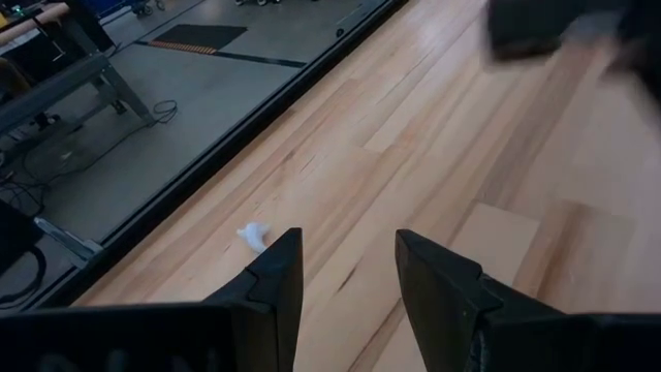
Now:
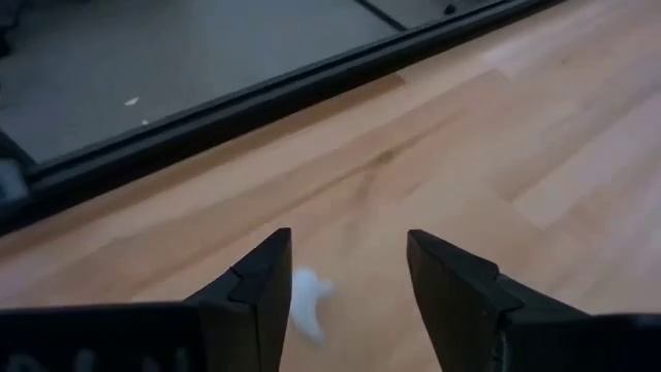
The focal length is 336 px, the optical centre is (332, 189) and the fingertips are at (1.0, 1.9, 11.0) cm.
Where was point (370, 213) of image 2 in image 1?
[285, 186]
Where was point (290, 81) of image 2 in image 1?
[230, 133]
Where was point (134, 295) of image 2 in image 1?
[162, 283]
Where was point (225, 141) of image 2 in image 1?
[204, 183]
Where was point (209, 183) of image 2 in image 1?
[196, 209]
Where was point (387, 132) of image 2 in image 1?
[289, 142]
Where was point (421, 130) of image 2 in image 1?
[308, 133]
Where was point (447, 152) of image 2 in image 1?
[325, 138]
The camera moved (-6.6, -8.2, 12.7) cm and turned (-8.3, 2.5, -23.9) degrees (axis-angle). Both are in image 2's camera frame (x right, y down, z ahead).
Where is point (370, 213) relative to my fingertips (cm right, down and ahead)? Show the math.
In image 1: (285, 186)
Lens distortion: small
Corrected for the turn = (285, 186) rotated by (8.3, -2.5, 23.9) degrees = (285, 116)
Parallax in y = 116 - 213 = -97 px
Pixels from centre = 116 - 189 = -73 px
Depth = (focal length * move down - pixels from centre * move ahead) / parallax = (336 * (-8.2) - (-73) * 12.7) / (-97) = (-2755.2 - (-927.1)) / (-97) = -1828.1 / (-97) = 18.8 cm
Right of the camera = (x - centre x) * depth / focal length = (370 - 332) * 18.8 / 336 = 2.1 cm
Down from the camera = (y - centre y) * depth / focal length = (213 - 189) * 18.8 / 336 = 1.3 cm
Offset = (right, down, depth) - fingertips = (2.1, 1.3, 18.8) - (1.0, 1.9, 11.0) = (1.1, -0.6, 7.8) cm
Would closing now pinch that exact spot? no
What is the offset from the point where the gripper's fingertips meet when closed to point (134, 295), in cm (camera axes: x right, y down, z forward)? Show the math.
In image 1: (162, 283)
Lens distortion: small
Corrected for the turn = (162, 283) rotated by (8.3, -2.5, 23.9) degrees = (132, 155)
Parallax in y = 155 - 295 = -140 px
Pixels from centre = 155 - 189 = -34 px
Depth = (focal length * move down - pixels from centre * move ahead) / parallax = (336 * (-8.2) - (-34) * 12.7) / (-140) = (-2755.2 - (-431.8)) / (-140) = -2323.4 / (-140) = 16.6 cm
Right of the camera = (x - centre x) * depth / focal length = (134 - 332) * 16.6 / 336 = -9.8 cm
Down from the camera = (y - centre y) * depth / focal length = (295 - 189) * 16.6 / 336 = 5.2 cm
Offset = (right, down, depth) - fingertips = (-9.8, 5.2, 16.6) - (1.0, 1.9, 11.0) = (-10.8, 3.3, 5.6) cm
Would closing now pinch that exact spot? no
